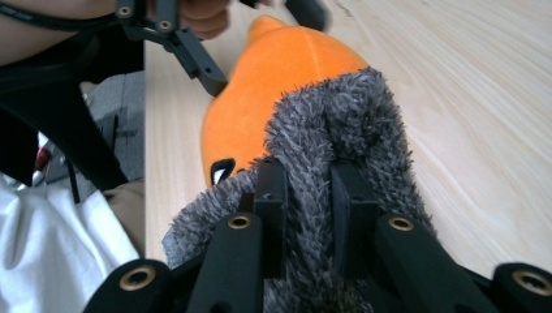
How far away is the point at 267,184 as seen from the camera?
0.076 m

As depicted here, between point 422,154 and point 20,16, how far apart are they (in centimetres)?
34.6

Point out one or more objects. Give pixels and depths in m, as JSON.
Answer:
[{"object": "fur", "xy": [313, 163], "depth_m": 0.083}]

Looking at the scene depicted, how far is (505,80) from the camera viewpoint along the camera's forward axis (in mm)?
239

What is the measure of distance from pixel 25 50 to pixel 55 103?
9.4cm

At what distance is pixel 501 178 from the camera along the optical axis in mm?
191

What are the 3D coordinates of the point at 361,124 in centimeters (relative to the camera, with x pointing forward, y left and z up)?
(8.2, -2.5, 0.9)

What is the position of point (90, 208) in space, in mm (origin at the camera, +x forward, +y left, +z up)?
(339, 224, -62)

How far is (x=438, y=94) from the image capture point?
244 millimetres

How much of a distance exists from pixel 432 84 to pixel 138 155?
3.996 feet

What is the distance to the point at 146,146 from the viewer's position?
0.917ft

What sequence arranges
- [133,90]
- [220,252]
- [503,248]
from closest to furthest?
[220,252], [503,248], [133,90]

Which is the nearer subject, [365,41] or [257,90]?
[257,90]

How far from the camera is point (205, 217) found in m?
0.085

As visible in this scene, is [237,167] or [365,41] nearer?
[237,167]

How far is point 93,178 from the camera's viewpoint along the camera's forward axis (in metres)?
0.484

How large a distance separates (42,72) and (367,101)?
0.370 meters

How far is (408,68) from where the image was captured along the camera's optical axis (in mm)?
271
